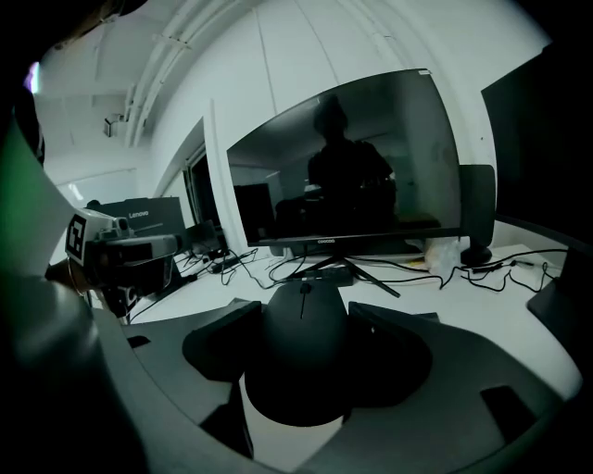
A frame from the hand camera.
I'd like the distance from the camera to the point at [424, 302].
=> 8.0 in
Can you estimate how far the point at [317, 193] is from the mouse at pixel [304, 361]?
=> 12.3 in
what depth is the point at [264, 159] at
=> 14.3 in
